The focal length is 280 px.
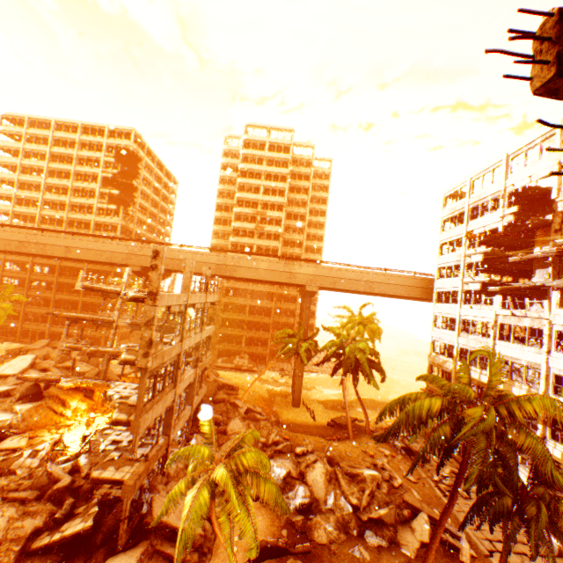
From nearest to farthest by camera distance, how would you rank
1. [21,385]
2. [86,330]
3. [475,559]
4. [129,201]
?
[475,559], [21,385], [86,330], [129,201]

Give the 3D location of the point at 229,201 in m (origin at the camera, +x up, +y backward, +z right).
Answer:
(17.45, -61.03, -11.35)

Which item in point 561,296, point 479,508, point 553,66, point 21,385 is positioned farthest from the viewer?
point 21,385

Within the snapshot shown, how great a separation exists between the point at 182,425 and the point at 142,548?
777cm

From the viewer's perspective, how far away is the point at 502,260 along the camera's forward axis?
2998cm

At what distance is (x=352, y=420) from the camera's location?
35.9 metres

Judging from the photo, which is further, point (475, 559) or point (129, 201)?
point (129, 201)

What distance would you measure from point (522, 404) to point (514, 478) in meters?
2.97

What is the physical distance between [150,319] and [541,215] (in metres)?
36.1

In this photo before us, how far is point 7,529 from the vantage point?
1352cm

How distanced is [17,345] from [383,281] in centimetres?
6188

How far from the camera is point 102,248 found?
37375 millimetres

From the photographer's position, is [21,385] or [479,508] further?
[21,385]

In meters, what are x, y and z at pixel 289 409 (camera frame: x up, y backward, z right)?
(-18.37, -40.41, 1.20)

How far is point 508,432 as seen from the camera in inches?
457

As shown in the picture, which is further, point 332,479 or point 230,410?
point 230,410

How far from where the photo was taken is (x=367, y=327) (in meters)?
45.0

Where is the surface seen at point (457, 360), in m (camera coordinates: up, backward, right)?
(-8.32, -29.73, 18.63)

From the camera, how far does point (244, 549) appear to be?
15180mm

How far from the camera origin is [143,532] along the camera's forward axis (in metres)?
14.5

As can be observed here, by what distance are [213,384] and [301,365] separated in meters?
13.8

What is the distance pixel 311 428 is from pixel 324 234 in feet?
143

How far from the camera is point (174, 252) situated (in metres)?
37.6
